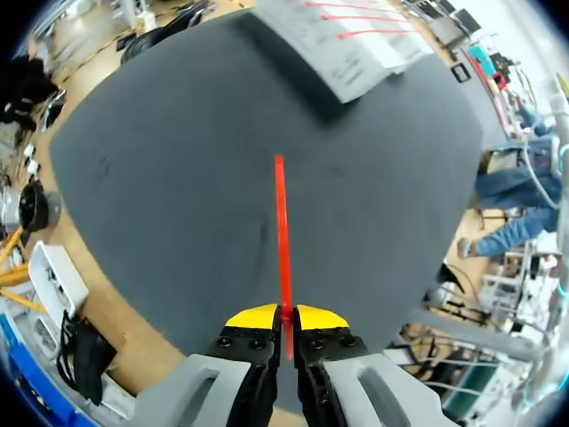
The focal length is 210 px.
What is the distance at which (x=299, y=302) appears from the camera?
0.833 ft

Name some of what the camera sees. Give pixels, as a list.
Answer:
- tape (281, 230)

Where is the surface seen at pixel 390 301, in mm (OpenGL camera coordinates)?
(186, -154, -303)

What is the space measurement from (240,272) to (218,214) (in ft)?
0.236

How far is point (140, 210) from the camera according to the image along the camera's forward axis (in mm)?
201

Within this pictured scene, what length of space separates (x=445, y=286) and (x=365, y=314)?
1.202 metres

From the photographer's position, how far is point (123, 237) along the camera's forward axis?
0.632 ft

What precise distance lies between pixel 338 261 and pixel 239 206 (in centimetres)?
15.2

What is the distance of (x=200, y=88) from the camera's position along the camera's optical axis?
22.5 centimetres

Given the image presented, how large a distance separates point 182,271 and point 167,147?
0.493 ft

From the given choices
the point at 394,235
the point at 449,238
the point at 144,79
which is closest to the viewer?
the point at 144,79

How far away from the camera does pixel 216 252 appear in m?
0.227

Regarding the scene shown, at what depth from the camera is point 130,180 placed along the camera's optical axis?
0.647 feet

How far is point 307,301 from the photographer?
0.257 metres

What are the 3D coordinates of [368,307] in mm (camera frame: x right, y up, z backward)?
(135, -151, -287)

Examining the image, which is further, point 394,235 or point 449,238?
point 449,238

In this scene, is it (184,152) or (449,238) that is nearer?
(184,152)

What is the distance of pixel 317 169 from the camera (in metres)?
0.269
